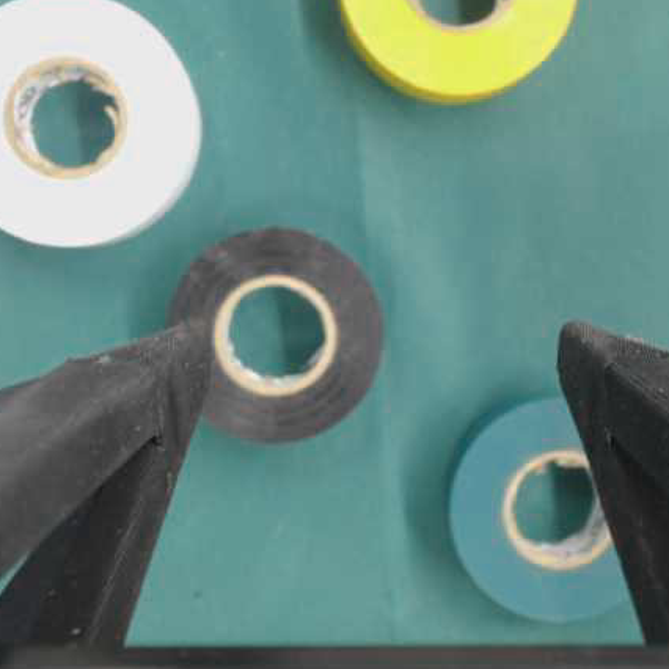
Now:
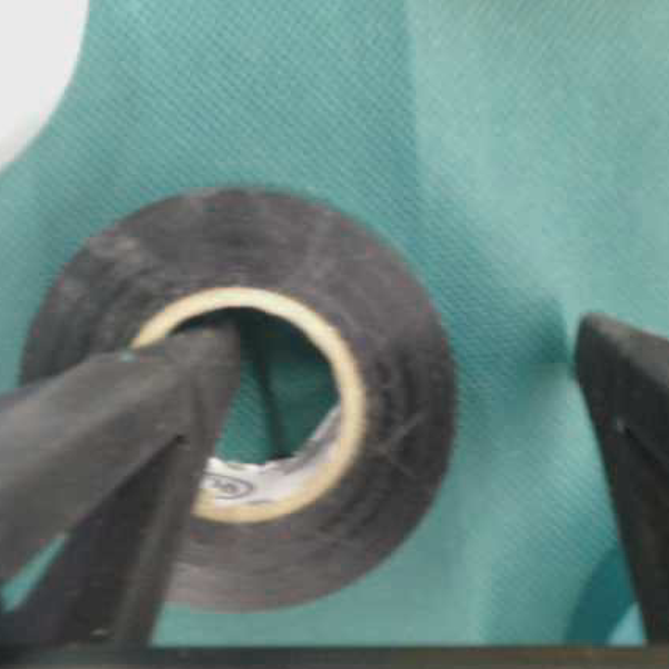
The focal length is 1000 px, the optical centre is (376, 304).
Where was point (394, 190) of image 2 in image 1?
[353, 233]
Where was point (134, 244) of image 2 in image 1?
[226, 254]
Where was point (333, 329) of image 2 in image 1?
[322, 296]
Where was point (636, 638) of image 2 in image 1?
[479, 461]
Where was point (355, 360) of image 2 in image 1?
[332, 313]
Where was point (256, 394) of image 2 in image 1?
[281, 339]
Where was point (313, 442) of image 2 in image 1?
[311, 361]
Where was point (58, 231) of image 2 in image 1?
[182, 254]
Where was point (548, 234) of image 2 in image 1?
[433, 256]
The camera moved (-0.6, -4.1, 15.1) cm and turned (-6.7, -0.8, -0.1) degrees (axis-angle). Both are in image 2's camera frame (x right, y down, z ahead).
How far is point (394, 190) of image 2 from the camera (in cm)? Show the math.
In image 1: (353, 233)
Lens distortion: small
With the camera's turn undone = (353, 233) rotated by (6.7, 0.8, 0.1) degrees = (367, 114)
Parallax in y = 114 − 190 = -76 px
Pixels from centre = 114 − 304 = -190 px
Depth = (focal length × move down − pixels from centre × move ahead) ÷ parallax = (1000 × (-4.1) − (-190) × 15.1) ÷ (-76) = (-4100 − (-2869)) ÷ (-76) = -1231 ÷ (-76) = 16.2 cm
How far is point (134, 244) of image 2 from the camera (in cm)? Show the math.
In image 1: (226, 254)
Lens distortion: small
With the camera's turn undone = (226, 254) rotated by (6.7, 0.8, 0.1) degrees = (239, 136)
Parallax in y = 136 − 244 = -108 px
Pixels from centre = 136 − 304 = -168 px
Depth = (focal length × move down − pixels from centre × move ahead) ÷ parallax = (1000 × (-4.1) − (-168) × 15.1) ÷ (-108) = (-4100 − (-2536.8)) ÷ (-108) = -1563.2 ÷ (-108) = 14.5 cm
